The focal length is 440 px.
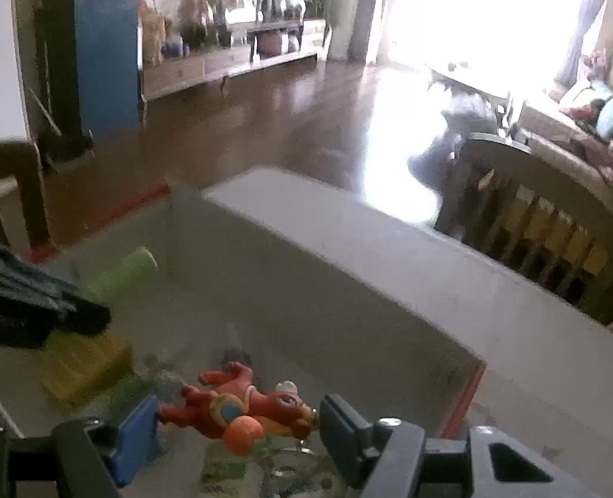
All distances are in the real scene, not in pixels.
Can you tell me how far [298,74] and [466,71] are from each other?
145.9 cm

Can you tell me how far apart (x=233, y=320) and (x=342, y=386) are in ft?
0.370

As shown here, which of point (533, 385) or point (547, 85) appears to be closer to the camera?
point (533, 385)

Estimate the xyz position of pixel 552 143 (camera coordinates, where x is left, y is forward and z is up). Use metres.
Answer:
(-1.099, 1.685, 0.490)

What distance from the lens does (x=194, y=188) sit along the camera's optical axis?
6.543ft

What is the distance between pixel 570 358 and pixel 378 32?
4.791 meters

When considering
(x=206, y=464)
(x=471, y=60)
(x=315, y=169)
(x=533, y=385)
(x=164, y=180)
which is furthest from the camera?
(x=471, y=60)

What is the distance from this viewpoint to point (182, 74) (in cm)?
252.5

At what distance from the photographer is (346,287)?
0.972 ft

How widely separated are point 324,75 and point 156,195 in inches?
151.61

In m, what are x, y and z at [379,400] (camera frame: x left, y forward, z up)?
(-0.058, 0.318, -0.114)

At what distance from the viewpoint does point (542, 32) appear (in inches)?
142.91

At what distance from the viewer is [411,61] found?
4.518 m

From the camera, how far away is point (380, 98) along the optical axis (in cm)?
356.4

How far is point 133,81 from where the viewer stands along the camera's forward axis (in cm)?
215.7

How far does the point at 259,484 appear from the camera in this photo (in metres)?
0.233

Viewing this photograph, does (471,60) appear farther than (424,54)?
No

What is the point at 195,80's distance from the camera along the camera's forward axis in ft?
8.801

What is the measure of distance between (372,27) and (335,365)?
15.565ft

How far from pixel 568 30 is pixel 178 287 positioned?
4.792 meters

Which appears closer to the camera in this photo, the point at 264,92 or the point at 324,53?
the point at 264,92

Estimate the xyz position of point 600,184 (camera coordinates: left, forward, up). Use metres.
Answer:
(-1.207, 1.479, 0.297)

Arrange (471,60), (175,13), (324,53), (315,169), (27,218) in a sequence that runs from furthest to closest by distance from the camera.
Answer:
(324,53), (471,60), (175,13), (315,169), (27,218)
